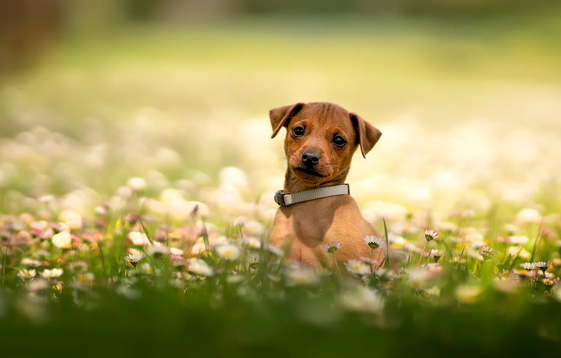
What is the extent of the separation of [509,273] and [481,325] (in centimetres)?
150

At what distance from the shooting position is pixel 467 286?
3287 millimetres

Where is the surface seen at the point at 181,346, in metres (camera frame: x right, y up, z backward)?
(-0.45, -0.75, -2.66)

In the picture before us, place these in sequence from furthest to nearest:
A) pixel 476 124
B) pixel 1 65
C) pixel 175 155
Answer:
pixel 1 65
pixel 476 124
pixel 175 155

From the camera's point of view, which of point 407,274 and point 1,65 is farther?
point 1,65

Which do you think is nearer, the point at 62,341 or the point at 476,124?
the point at 62,341

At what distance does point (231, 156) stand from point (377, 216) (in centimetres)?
436

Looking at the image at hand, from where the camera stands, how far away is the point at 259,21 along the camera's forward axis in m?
21.8

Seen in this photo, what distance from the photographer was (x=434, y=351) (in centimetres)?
278

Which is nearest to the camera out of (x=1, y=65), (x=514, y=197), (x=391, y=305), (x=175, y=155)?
(x=391, y=305)

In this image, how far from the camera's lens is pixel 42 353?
2.56 metres

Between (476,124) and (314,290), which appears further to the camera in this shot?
(476,124)

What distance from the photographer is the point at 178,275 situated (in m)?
3.81

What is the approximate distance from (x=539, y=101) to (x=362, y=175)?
24.2 feet

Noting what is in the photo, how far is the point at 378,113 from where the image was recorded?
1273 centimetres

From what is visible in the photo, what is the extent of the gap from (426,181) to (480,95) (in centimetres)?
740

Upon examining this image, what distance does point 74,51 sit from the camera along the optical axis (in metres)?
18.5

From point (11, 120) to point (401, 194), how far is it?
725 cm

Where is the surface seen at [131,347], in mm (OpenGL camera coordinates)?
(-666, -752, -2643)

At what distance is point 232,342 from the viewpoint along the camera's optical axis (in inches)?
105

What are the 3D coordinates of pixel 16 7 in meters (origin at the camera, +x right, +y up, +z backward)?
(-6.51, 4.22, -14.58)

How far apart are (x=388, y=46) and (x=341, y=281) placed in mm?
16744

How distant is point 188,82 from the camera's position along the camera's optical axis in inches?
613
